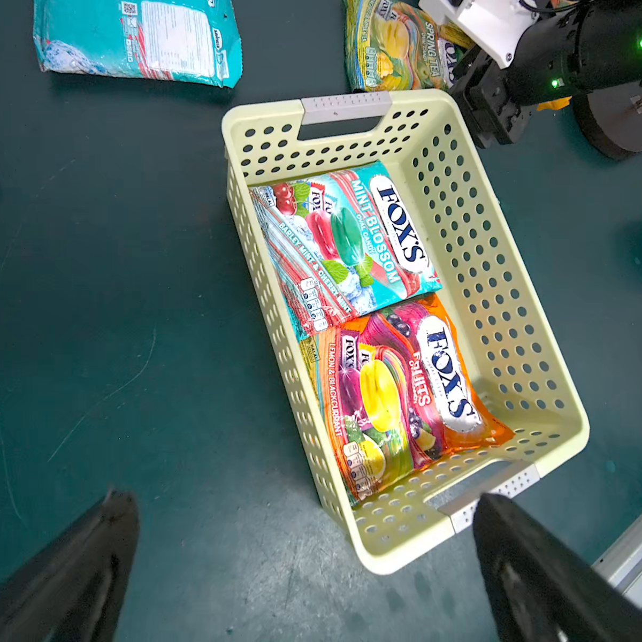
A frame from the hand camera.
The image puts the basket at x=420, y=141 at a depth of 0.350 meters.
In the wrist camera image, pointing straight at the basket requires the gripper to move up.
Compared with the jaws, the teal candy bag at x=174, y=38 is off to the left.
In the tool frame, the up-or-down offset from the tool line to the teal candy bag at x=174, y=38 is 0.146 meters up.
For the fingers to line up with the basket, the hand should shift 0.112 meters right.
